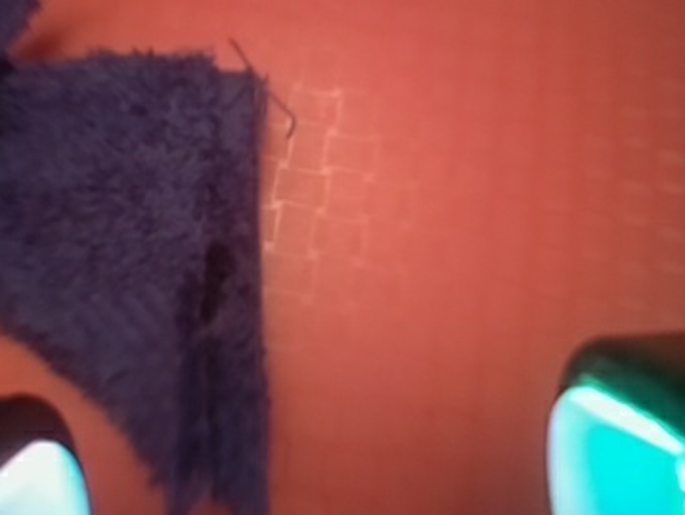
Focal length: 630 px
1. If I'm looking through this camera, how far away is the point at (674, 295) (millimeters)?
That's 125 mm.
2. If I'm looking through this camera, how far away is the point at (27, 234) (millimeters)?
That's 102 mm.
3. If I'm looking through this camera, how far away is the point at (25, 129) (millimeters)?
That's 104 mm.
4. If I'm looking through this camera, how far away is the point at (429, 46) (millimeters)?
That's 132 mm.
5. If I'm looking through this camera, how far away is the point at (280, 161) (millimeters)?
That's 124 mm.
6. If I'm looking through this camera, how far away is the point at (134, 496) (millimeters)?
That's 109 mm.
